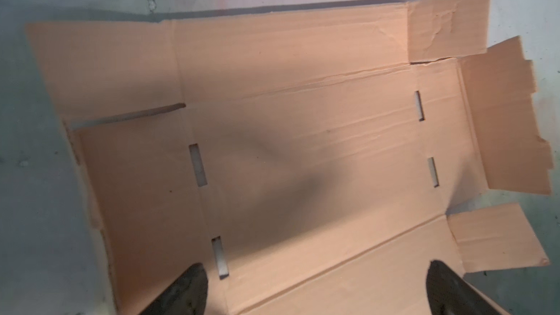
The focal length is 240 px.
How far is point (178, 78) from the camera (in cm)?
12.1
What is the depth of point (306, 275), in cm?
13.7
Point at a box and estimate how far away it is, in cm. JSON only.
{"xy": [279, 142], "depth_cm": 13.8}
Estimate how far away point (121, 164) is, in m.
0.11
